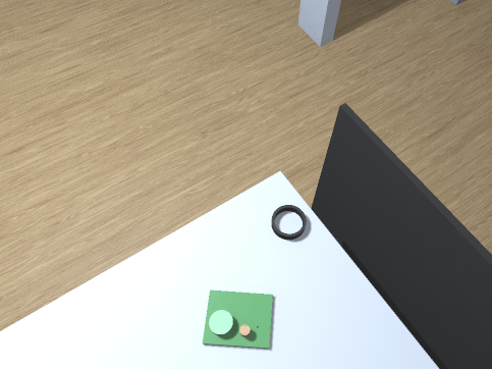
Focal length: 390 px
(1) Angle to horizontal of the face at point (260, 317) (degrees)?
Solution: 0°
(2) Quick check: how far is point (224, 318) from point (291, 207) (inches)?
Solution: 13.0 inches
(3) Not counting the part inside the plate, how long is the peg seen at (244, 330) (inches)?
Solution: 1.0 inches
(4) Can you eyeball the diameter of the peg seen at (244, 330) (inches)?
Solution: 0.9 inches
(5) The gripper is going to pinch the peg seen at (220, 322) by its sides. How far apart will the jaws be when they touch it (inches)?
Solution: 2.1 inches
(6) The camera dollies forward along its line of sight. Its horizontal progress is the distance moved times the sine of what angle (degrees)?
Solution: 30°
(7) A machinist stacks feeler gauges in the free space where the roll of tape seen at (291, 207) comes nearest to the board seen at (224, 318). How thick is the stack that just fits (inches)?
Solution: 5.9 inches
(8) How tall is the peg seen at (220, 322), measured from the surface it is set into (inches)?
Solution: 0.9 inches
